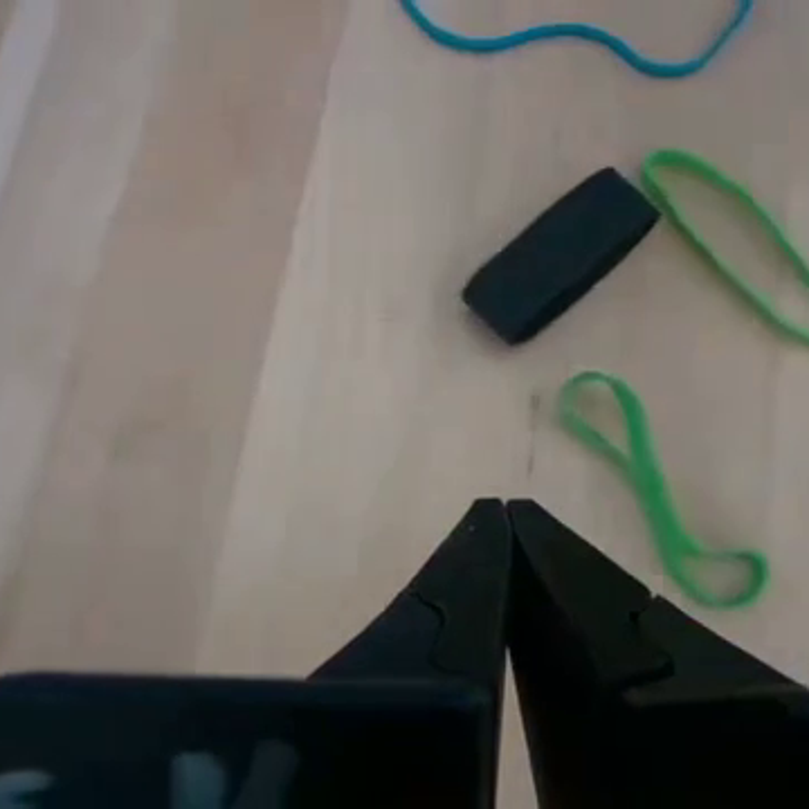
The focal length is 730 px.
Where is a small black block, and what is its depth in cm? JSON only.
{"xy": [580, 237], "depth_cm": 19.1}
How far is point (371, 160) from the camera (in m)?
0.208
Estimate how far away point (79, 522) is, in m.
0.180
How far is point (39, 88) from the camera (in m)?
0.206
